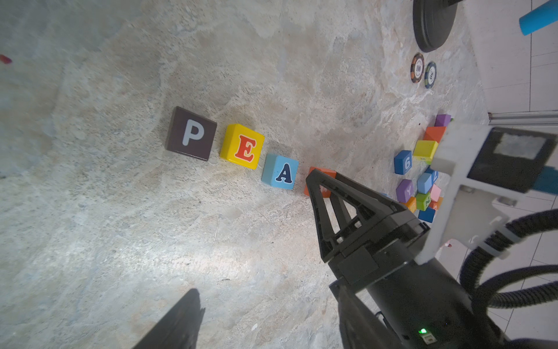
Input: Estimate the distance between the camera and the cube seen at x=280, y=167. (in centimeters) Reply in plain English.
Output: Around 18.5 cm.
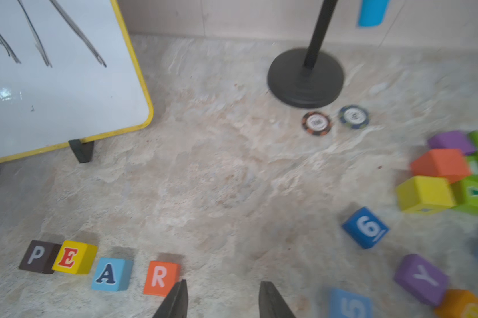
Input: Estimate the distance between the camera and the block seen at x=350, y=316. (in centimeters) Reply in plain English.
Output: Around 17.1 cm.
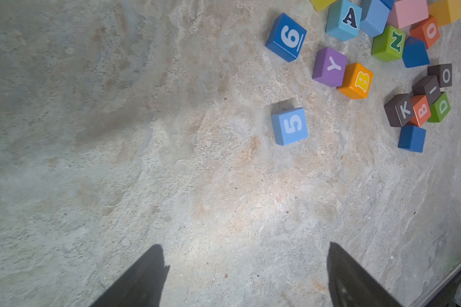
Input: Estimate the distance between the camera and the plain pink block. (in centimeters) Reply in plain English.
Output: Around 25.3 cm.
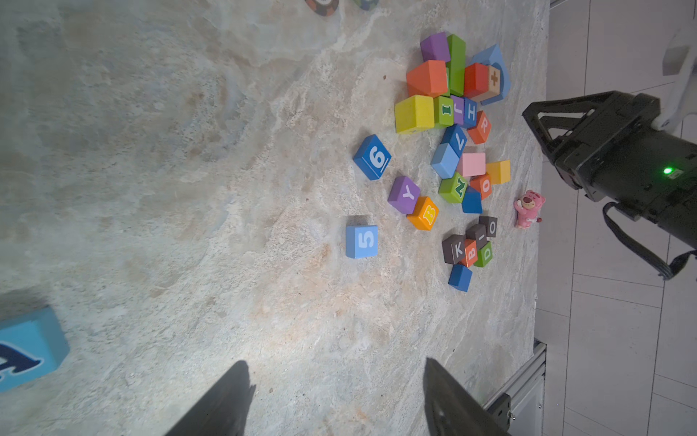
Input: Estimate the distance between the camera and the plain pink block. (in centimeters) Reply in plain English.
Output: Around 33.5 cm.
